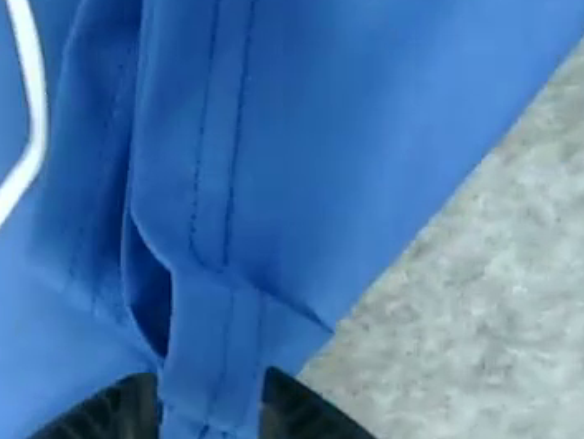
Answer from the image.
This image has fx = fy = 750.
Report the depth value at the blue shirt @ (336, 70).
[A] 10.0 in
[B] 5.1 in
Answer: [B] 5.1 in
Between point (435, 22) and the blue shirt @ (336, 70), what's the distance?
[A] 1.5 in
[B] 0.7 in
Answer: [B] 0.7 in
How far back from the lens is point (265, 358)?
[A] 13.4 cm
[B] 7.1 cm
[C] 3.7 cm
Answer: [A] 13.4 cm
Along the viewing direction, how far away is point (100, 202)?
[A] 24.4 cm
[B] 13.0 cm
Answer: [B] 13.0 cm
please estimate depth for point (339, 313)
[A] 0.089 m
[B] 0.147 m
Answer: [B] 0.147 m
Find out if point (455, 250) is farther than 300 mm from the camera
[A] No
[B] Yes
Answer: [A] No
